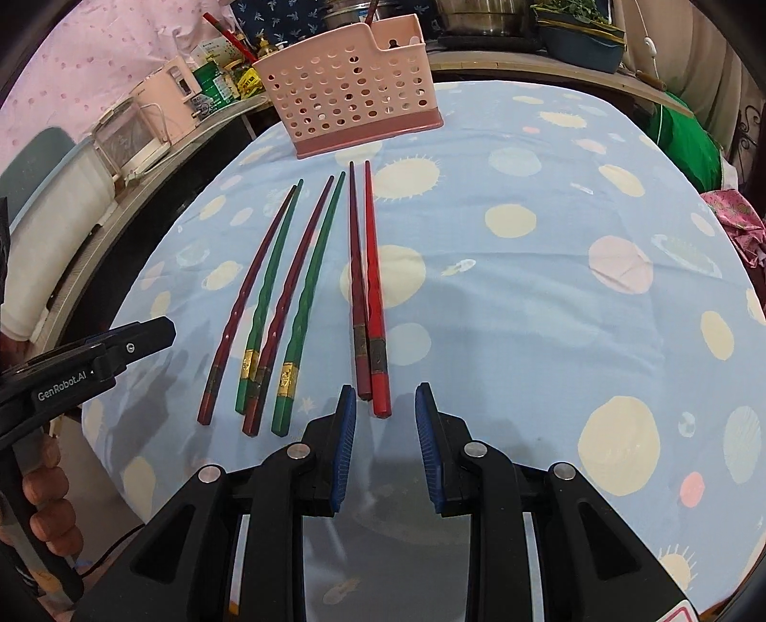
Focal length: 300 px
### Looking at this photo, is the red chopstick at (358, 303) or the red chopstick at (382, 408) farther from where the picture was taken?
The red chopstick at (358, 303).

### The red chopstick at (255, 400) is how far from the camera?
14.9 cm.

